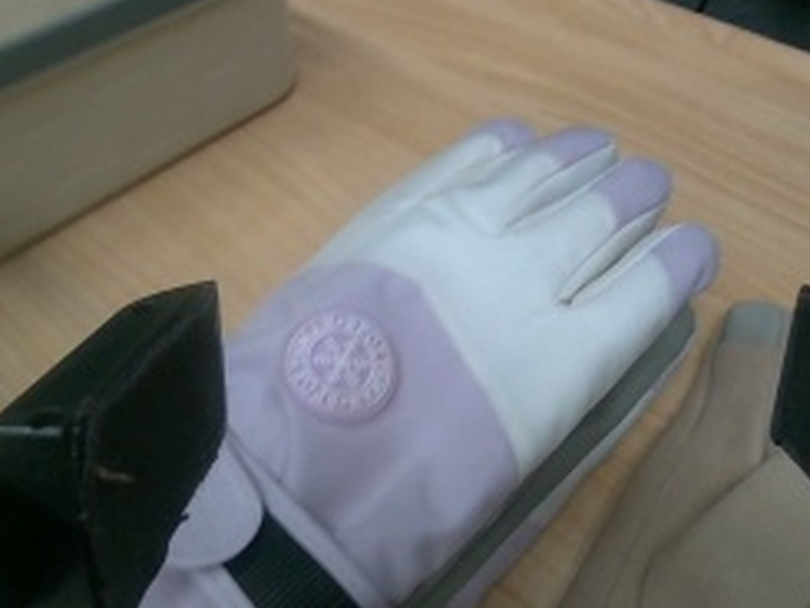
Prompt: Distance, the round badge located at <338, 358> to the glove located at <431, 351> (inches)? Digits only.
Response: 0.9

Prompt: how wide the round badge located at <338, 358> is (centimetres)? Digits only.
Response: 2.7

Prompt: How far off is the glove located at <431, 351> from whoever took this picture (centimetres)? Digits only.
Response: 18.3

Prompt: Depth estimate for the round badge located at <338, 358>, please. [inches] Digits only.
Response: 7.0

